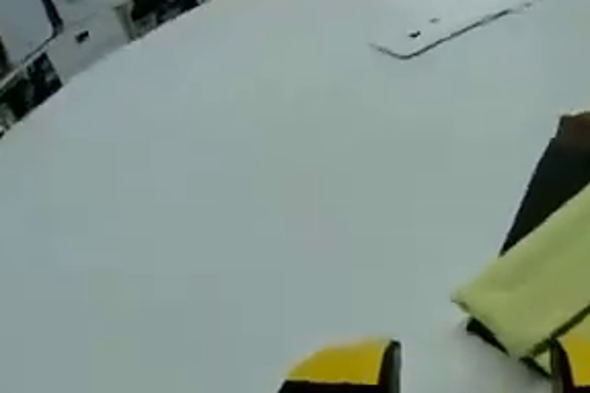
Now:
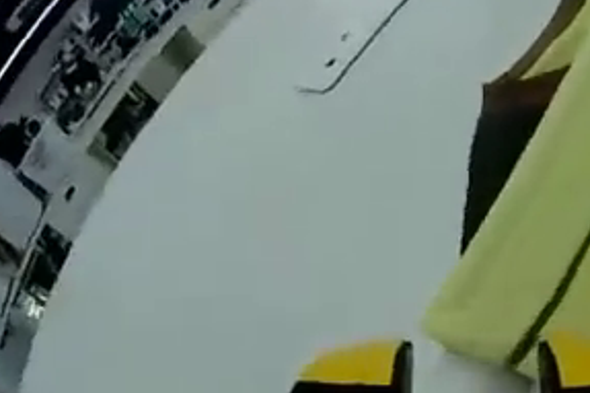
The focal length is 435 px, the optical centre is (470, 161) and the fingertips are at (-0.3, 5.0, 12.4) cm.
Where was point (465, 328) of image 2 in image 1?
[495, 314]
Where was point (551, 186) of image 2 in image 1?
out of view
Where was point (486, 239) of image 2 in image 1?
[530, 248]
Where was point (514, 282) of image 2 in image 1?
[549, 290]
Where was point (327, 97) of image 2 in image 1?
[404, 64]
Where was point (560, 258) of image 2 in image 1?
out of view
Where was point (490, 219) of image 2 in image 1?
[539, 231]
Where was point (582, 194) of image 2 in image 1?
out of view
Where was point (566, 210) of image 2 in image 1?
out of view
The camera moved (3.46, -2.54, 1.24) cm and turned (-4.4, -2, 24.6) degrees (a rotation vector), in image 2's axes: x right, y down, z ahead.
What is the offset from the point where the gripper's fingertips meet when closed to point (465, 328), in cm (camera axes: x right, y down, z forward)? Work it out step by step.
In image 1: (495, 314)
Lens distortion: small
Corrected for the turn = (495, 314) rotated by (4.4, 2, -24.6) degrees = (563, 252)
Parallax in x = 563 − 465 = 98 px
Pixels from centre = 563 − 470 = 93 px
Depth = (focal length × move right − pixels from centre × move ahead) ÷ parallax = (435 × 3.46 − 93 × 1.24) ÷ 98 = (1505.1 − 115.32) ÷ 98 = 1389.78 ÷ 98 = 14.2 cm
Right of the camera ≈ -0.2 cm
Down from the camera ≈ 5.8 cm
From the fingertips = (right, down, depth) − fingertips = (-0.2, 5.8, 14.2) − (-0.3, 5.0, 12.4) = (0.1, 0.8, 1.8) cm
Would closing now pinch that exact spot? no
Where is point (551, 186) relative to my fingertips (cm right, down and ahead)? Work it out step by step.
In image 1: out of view, so can't triangulate
Estimated depth ≈ 16.4 cm
Right of the camera = (x − centre x) × depth ÷ focal length = (551 − 470) × 16.4 ÷ 435 = 3.1 cm
Down from the camera = (y − centre y) × depth ÷ focal length = (186 − 161) × 16.4 ÷ 435 = 0.9 cm
From the fingertips = (right, down, depth) − fingertips = (3.1, 0.9, 16.4) − (-0.3, 5.0, 12.4) = (3.4, -4.1, 4.0) cm
Would closing now pinch that exact spot? no
